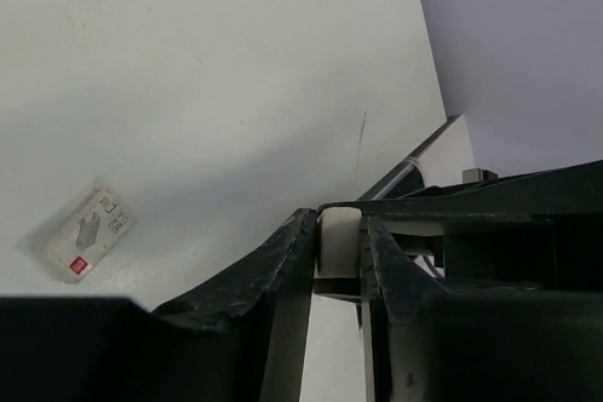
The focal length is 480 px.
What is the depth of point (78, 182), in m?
0.297
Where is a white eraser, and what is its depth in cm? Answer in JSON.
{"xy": [92, 230], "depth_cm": 28.9}
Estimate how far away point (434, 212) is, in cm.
15.8
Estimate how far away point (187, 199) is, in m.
0.362
